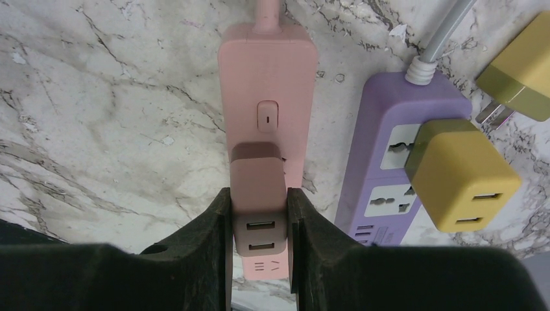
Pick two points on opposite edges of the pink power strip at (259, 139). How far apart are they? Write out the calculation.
Real size ≈ 4.2 cm
Opposite edges: (227, 139), (306, 139)
Size in pixels = 306 − 227 = 79 px
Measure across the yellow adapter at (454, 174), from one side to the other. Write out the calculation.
Real size ≈ 4.2 cm
Opposite edges: (422, 202), (491, 143)
Size in pixels = √((491 − 422)² + (202 − 143)²) = 91 px
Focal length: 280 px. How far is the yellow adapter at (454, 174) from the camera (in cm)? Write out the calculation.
Distance from the camera = focal length × real size / size in pixels = 280 × 4.2 / 91 = 12.9 cm
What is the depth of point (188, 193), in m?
0.219
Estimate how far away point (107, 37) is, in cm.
13.6
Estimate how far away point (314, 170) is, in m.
0.212
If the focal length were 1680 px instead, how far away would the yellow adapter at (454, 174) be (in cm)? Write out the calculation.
Distance from the camera = focal length × real size / size in pixels = 1680 × 4.2 / 91 = 77.5 cm
